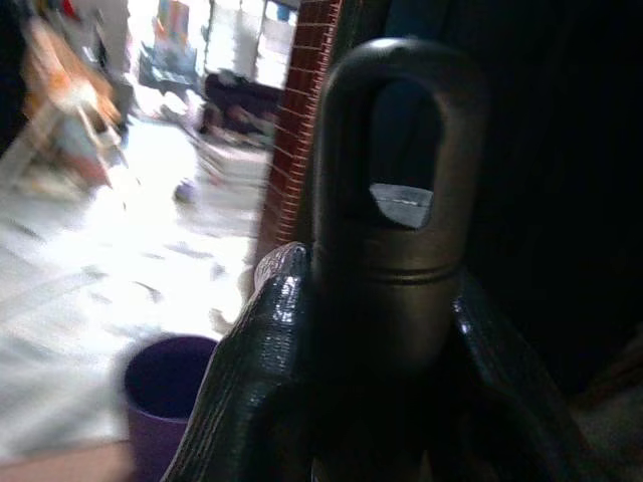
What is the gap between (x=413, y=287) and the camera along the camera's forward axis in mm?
57

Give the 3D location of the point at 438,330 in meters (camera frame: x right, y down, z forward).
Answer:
(0.018, 0.014, 0.061)

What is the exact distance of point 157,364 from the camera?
94.3cm

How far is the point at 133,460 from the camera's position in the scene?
84.5cm

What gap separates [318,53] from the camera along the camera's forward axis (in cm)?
88.8

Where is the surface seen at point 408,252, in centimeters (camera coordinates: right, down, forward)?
(1.2, 0.2, 5.6)

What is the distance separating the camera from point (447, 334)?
0.06m

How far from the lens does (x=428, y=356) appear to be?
0.204 ft

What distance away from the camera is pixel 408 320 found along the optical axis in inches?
2.32

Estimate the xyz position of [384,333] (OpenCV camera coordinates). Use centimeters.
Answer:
(0.9, 1.4, 5.9)

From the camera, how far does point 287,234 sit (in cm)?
102.2

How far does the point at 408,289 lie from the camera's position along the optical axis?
0.06 metres
